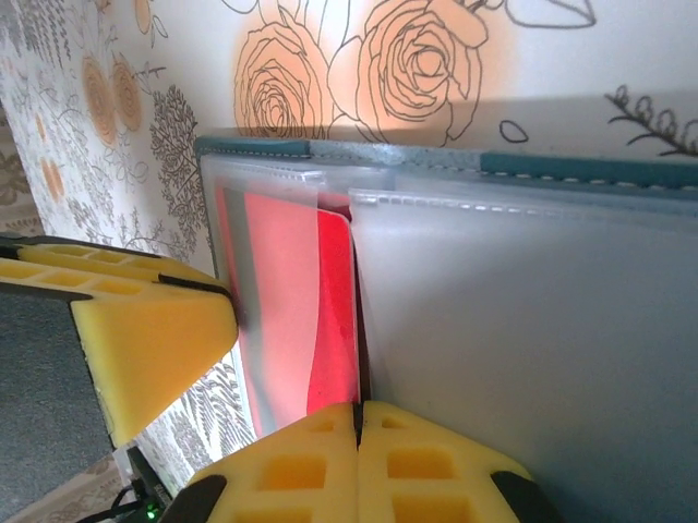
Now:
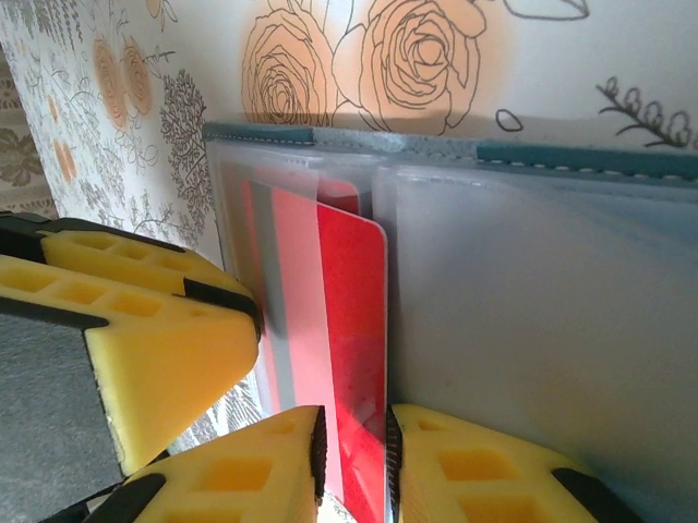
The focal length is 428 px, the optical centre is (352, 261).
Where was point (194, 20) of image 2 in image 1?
[185, 35]
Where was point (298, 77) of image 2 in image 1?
[292, 91]
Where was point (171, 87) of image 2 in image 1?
[162, 103]
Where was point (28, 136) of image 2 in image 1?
[15, 155]
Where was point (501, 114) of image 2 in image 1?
[505, 125]
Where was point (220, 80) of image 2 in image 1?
[212, 95]
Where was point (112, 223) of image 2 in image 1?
[101, 241]
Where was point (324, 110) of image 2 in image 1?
[319, 123]
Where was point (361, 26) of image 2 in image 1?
[357, 38]
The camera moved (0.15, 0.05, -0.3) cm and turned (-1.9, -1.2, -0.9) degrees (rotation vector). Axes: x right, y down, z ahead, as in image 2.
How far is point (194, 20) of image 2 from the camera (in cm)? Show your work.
Match in image 1: (185, 35)
Lens distortion: small
Without the rotation = (185, 35) rotated by (1.9, 1.2, 0.9) degrees = (196, 16)
Shift in y = 16 - 20 = -4 px, too small to triangulate
Depth by eye ≈ 12.3 cm
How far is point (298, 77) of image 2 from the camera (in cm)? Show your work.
Match in image 1: (292, 91)
Lens distortion: small
Without the rotation = (292, 91) rotated by (1.9, 1.2, 0.9) degrees = (303, 74)
Shift in x = 303 - 298 = 5 px, too small to triangulate
Depth by eye ≈ 9.6 cm
